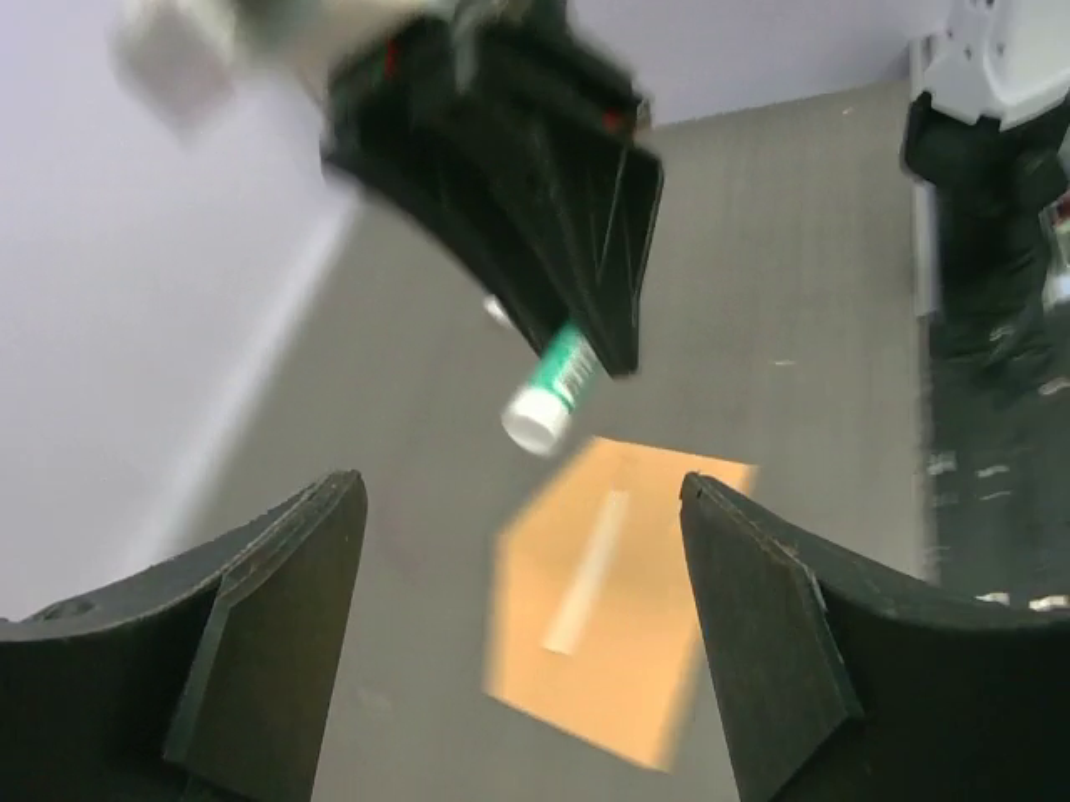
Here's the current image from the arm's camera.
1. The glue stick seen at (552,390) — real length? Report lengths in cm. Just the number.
4.3
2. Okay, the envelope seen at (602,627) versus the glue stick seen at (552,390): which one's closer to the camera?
glue stick
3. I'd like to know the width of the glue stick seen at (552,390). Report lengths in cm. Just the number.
1.8
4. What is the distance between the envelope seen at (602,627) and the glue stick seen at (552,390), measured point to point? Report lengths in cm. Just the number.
29.5
